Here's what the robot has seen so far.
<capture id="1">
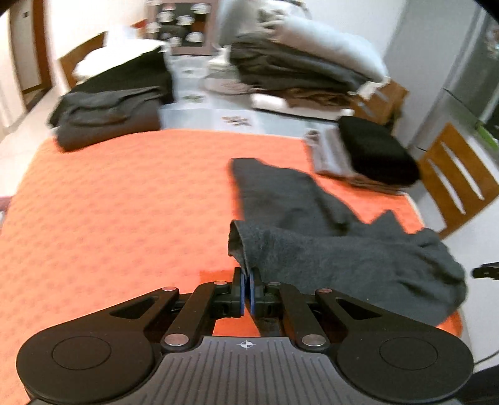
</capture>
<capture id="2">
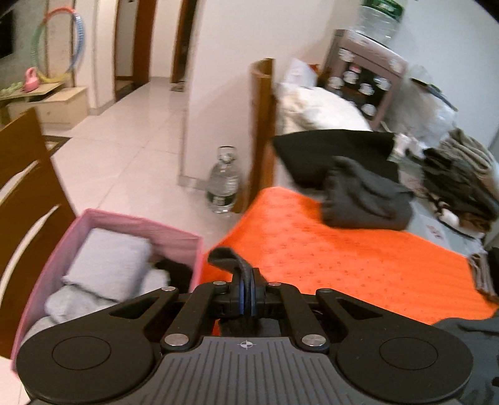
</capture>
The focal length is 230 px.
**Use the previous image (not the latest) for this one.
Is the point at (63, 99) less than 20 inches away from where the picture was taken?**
Yes

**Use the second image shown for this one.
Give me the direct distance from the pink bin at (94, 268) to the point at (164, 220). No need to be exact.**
About 36 inches, straight-line.

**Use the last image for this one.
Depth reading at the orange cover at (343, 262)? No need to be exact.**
That's 13 inches.

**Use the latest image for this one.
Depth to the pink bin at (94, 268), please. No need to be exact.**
Around 14 inches.

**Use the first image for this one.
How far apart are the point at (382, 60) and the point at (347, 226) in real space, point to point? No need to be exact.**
approx 56 inches

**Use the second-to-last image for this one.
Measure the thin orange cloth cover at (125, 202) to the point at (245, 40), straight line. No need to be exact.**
Around 15 inches, point to point.

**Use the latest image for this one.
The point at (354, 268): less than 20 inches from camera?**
Yes

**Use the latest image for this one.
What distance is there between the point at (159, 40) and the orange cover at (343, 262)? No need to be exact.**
Estimated: 136 inches.

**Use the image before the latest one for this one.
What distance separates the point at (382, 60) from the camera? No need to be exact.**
Close to 40 inches.

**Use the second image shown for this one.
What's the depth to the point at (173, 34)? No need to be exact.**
I'd estimate 90 inches.

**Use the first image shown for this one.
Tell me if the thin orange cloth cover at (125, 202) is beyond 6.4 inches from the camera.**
Yes

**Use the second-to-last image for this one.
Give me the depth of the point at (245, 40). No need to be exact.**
15 inches, roughly.

